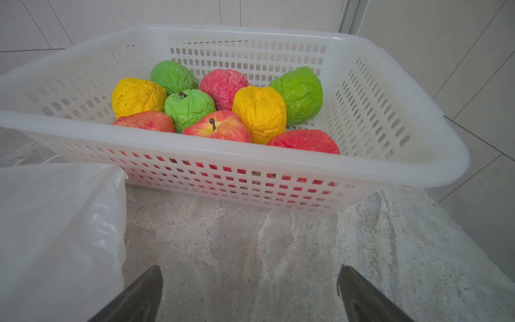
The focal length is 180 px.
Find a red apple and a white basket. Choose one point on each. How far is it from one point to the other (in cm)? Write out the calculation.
Red apple: at (310, 140), depth: about 15.9 cm
White basket: at (399, 144), depth: about 13.7 cm
Gap in the image plane: about 6.2 cm
Depth gap = 15.9 - 13.7 = 2.2 cm
Total distance = sqrt(gap in the image plane^2 + depth gap^2) = sqrt(6.2^2 + 2.2^2) = 6.6 cm
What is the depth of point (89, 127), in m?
0.119
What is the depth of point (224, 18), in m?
0.347
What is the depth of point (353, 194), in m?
0.135
